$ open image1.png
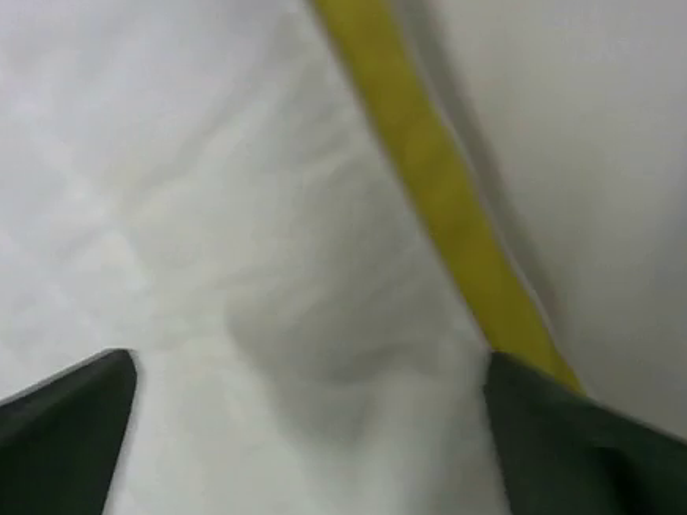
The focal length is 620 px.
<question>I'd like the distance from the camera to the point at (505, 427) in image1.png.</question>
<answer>0.134 m</answer>
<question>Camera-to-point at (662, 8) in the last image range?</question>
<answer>0.161 m</answer>
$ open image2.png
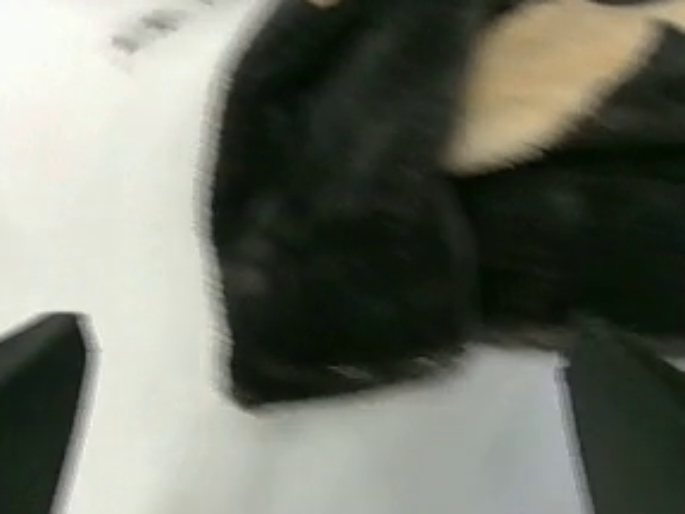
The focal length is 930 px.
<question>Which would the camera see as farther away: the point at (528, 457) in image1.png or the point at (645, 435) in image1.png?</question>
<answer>The point at (528, 457) in image1.png</answer>
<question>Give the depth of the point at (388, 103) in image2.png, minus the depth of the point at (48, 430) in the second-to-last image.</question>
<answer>0.100 m</answer>
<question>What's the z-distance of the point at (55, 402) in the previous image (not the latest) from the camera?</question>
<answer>0.109 m</answer>
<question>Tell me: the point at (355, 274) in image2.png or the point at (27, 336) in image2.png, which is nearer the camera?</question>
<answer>The point at (27, 336) in image2.png</answer>
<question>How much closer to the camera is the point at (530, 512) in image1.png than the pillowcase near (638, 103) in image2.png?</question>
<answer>0.085 m</answer>
